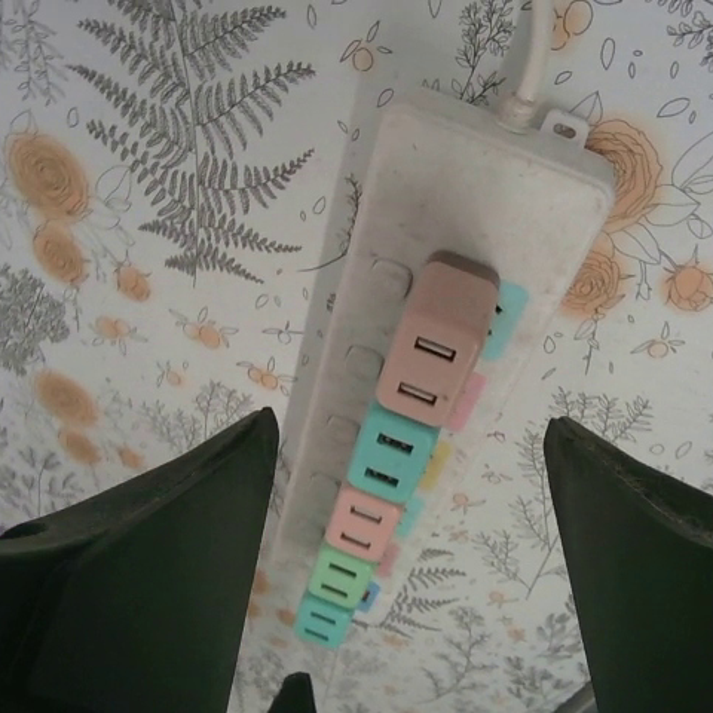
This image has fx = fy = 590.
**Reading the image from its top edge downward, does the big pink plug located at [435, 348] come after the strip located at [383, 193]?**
yes

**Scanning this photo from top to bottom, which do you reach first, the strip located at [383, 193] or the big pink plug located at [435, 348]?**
the strip

